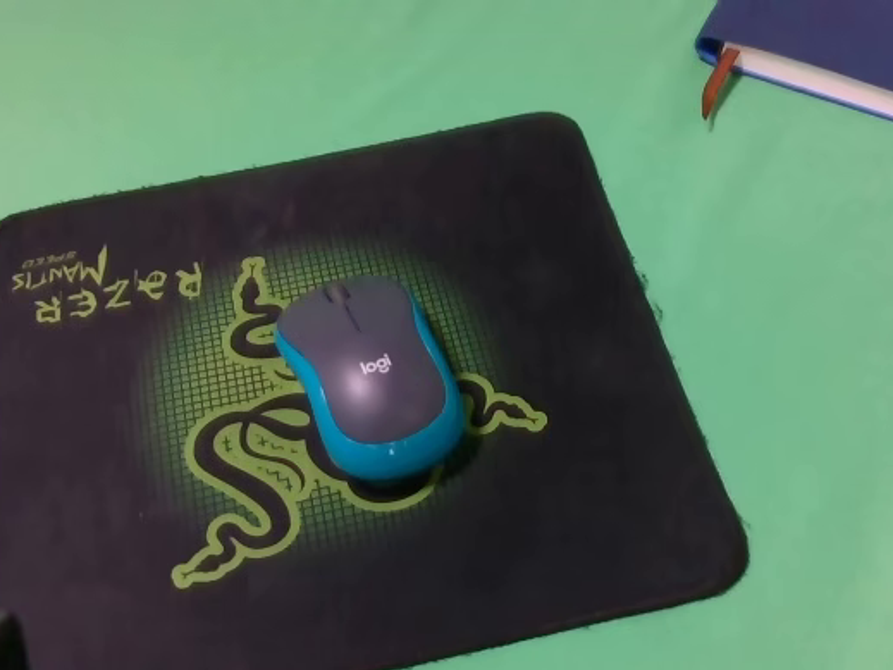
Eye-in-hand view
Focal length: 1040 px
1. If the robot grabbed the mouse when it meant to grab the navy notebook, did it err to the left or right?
left
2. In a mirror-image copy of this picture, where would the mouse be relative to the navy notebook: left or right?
right
